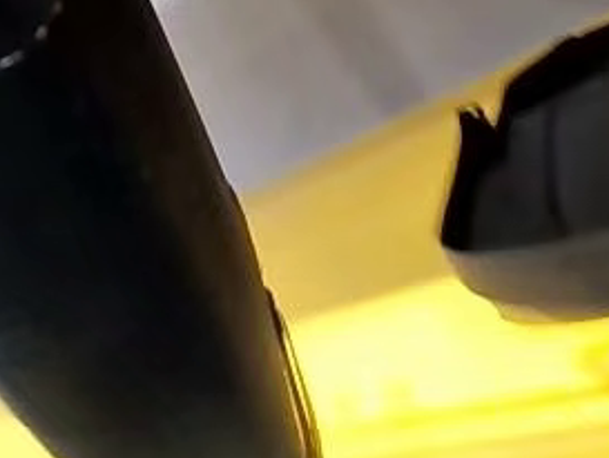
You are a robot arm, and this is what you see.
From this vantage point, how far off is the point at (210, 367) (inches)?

3.2 in

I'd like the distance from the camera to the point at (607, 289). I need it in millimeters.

299 mm

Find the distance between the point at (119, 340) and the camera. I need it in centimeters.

7.3 cm

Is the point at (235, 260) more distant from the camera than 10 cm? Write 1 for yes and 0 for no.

0

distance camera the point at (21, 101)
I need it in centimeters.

5.5 cm

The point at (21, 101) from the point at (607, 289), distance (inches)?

11.3 in

